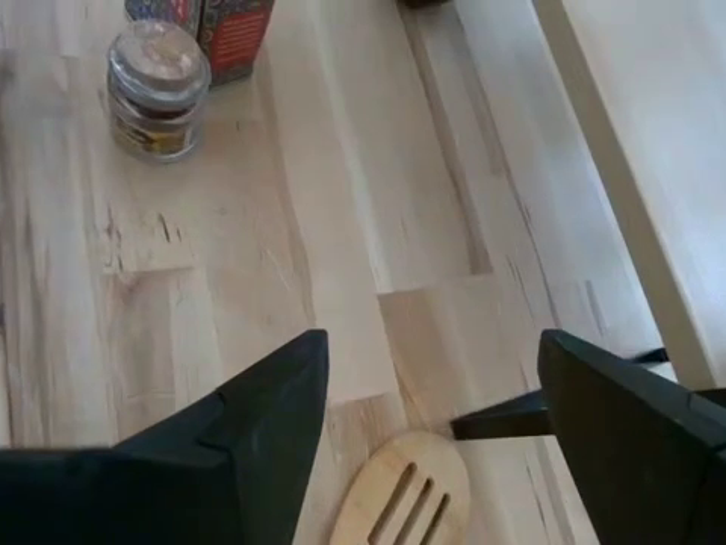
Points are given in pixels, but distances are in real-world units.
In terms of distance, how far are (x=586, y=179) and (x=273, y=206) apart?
264mm

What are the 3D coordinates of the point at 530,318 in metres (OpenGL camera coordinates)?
(0.111, -0.031, -0.320)

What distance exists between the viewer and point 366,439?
250 millimetres

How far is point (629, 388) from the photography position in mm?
73

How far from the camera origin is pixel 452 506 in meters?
0.247

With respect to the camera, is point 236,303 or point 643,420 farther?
point 236,303

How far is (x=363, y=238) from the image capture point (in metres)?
0.287

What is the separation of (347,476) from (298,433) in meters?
0.173

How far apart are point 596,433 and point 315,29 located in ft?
1.029

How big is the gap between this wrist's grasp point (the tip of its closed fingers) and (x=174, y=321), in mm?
161

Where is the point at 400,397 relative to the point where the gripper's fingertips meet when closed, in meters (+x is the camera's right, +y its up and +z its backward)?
(0.003, -0.049, -0.157)

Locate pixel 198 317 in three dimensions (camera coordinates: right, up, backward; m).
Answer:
(-0.077, -0.021, -0.236)

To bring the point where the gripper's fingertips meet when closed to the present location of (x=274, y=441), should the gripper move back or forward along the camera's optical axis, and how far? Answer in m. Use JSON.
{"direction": "back", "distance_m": 0.036}

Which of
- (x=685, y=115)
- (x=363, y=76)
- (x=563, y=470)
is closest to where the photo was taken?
(x=685, y=115)

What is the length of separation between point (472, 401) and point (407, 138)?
173 millimetres

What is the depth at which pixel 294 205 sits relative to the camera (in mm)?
276

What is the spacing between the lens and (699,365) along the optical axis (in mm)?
149

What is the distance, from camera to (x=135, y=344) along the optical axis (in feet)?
0.727

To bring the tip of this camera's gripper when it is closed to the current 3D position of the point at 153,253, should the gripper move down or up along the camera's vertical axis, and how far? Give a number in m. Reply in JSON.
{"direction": "up", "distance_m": 0.027}

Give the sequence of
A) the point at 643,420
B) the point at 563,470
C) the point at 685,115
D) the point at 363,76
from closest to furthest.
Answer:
the point at 643,420, the point at 685,115, the point at 563,470, the point at 363,76

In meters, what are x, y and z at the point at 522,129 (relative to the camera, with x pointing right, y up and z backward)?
(0.125, 0.112, -0.378)

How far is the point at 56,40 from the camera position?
0.251 m

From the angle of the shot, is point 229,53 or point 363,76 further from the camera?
point 363,76

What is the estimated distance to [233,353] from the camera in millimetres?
237

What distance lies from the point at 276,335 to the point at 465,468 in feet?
0.405

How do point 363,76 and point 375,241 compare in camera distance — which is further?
point 363,76
